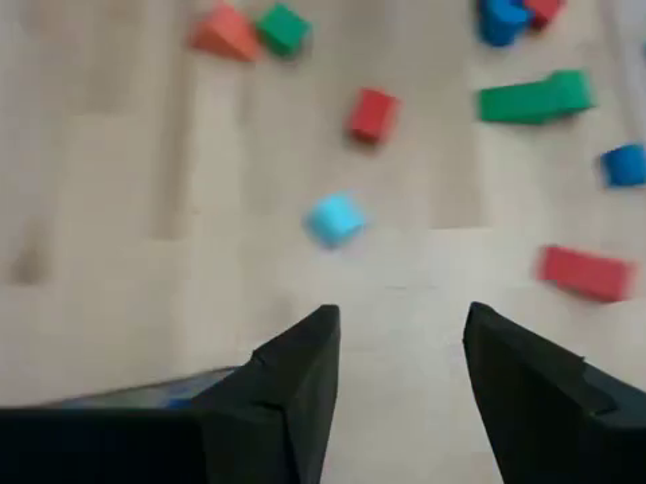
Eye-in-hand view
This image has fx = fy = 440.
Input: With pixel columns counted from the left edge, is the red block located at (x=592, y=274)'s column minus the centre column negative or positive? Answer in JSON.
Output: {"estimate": "positive"}
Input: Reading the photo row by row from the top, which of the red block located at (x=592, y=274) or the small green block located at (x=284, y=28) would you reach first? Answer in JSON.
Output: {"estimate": "the small green block"}
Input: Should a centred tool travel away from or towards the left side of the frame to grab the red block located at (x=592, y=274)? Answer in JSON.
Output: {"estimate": "away from"}
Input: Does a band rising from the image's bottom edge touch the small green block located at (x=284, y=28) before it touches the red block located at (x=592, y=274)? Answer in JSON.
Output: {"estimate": "no"}
